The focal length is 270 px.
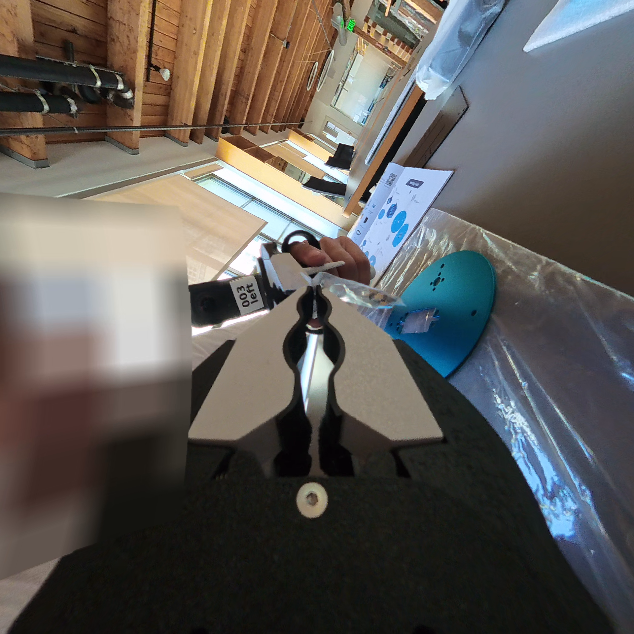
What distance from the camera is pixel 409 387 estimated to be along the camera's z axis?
78mm

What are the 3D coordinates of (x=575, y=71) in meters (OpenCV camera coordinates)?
(0.173, -0.165, 0.178)

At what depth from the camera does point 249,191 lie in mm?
4750

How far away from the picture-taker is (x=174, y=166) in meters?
3.62

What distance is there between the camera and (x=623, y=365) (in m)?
0.09

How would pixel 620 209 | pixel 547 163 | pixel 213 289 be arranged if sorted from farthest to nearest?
pixel 213 289
pixel 547 163
pixel 620 209

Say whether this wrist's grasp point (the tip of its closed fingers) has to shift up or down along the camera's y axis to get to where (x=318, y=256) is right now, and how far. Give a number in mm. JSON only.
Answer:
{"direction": "up", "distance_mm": 32}

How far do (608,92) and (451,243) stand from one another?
109mm

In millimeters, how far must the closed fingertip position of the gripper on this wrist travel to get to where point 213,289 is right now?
163

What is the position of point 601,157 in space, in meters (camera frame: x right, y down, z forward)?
(0.140, -0.079, 0.132)

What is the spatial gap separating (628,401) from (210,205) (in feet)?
12.86

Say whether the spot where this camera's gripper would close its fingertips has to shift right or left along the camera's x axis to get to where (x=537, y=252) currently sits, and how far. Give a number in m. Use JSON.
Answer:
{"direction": "right", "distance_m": 0.118}

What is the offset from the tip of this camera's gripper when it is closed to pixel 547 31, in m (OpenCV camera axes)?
(0.197, -0.227, 0.073)

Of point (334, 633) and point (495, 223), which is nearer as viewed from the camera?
point (334, 633)

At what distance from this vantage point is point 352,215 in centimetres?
493.9

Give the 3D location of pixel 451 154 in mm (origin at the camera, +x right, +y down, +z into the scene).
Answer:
(159, -192, 314)

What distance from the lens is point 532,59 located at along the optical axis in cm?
23.9

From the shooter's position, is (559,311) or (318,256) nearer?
(559,311)

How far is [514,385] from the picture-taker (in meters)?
0.12

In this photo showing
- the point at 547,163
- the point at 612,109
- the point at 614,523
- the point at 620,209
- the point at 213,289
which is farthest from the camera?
the point at 213,289

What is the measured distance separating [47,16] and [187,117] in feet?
6.39

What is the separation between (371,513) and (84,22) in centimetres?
413.6

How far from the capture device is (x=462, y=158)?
0.28 metres

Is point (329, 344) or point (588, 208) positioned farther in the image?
point (588, 208)

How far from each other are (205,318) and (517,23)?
488 mm

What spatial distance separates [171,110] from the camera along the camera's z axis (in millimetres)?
3934

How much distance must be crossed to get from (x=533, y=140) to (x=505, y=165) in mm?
21
